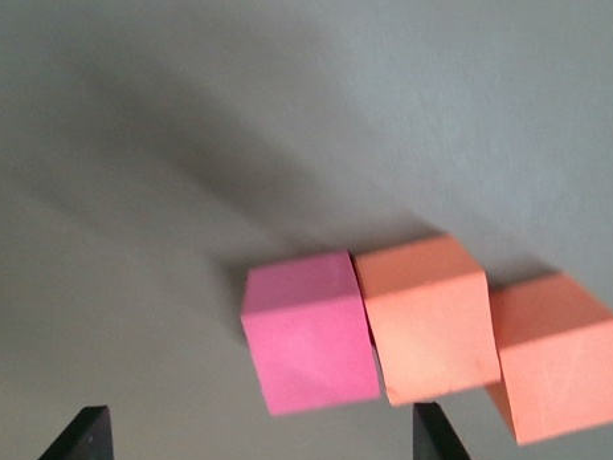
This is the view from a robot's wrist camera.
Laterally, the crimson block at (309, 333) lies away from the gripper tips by 18 mm right.
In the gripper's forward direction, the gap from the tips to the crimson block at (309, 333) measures 89 mm.
